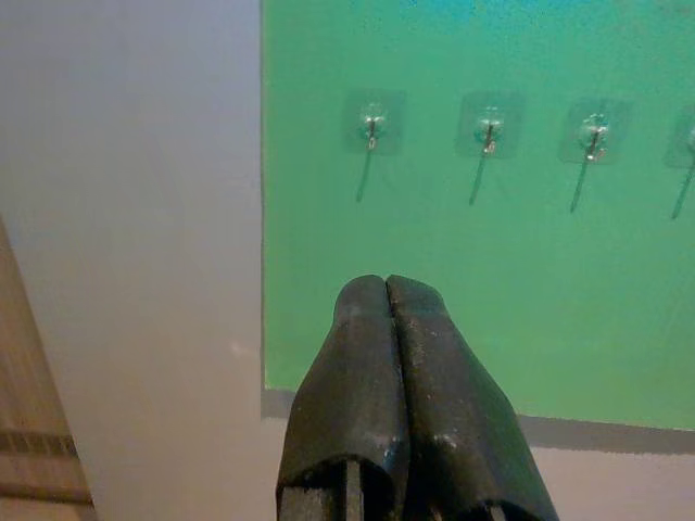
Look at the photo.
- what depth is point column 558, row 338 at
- 45.8 cm.
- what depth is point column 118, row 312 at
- 51.0 cm.
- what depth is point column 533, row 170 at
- 38.8 cm.
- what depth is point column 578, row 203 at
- 39.6 cm.
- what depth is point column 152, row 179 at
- 43.2 cm.
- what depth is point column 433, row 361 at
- 6.6 cm.
